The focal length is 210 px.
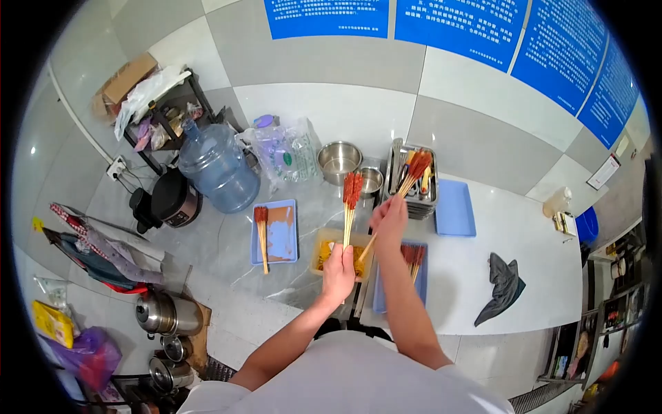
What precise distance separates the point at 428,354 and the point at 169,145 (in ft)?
4.264

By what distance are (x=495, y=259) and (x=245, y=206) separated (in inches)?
47.00

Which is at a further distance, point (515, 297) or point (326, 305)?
point (515, 297)

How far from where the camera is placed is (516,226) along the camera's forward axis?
726mm

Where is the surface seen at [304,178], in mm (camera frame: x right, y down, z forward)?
(-130, -124, 878)

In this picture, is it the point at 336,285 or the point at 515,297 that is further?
the point at 515,297

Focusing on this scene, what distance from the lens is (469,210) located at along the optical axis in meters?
0.824

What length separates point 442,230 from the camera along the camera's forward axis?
0.788 meters

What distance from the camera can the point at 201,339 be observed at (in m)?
1.283

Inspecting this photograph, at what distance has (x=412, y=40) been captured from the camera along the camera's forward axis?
46.7cm

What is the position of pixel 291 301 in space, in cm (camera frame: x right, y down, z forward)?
(-17.4, 36.4, 76.9)

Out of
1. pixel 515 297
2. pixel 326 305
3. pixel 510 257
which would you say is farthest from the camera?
pixel 510 257

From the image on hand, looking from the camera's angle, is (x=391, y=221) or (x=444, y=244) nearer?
(x=391, y=221)

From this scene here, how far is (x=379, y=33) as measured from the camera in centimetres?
48.0

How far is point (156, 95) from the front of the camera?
56.2 centimetres

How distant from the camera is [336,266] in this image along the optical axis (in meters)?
0.432

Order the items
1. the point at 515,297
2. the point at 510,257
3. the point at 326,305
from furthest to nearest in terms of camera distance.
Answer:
the point at 510,257 → the point at 515,297 → the point at 326,305

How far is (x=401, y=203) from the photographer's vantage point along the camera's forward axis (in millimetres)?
455

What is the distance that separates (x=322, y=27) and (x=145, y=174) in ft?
4.866

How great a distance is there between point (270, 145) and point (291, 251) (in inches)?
17.00

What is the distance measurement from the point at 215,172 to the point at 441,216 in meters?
1.057

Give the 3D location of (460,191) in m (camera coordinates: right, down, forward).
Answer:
(0.588, -0.079, 0.879)

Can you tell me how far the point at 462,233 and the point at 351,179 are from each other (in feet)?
2.033
